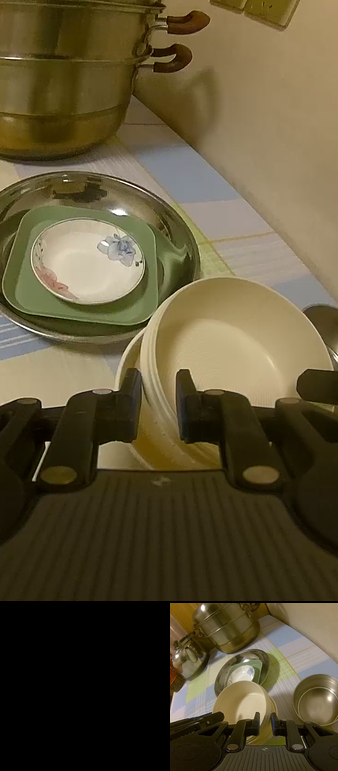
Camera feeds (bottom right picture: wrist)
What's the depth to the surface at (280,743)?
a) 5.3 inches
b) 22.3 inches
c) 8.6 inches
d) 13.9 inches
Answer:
c
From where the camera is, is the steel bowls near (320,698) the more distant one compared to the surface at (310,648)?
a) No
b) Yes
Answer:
a
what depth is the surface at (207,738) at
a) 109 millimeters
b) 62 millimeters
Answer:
b
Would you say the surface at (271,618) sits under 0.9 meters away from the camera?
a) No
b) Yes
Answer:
b
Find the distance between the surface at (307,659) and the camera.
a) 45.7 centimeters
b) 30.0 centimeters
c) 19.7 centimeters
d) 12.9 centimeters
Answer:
b
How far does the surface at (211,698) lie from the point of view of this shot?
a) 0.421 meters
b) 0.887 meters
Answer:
a
